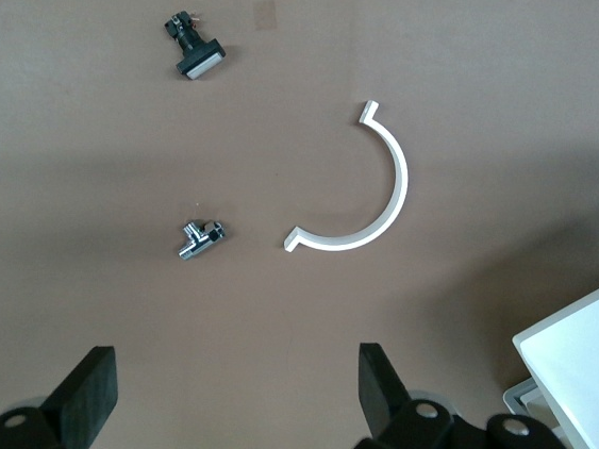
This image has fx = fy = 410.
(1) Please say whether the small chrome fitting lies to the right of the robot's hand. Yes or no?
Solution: no
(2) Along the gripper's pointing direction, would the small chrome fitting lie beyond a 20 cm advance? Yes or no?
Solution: yes
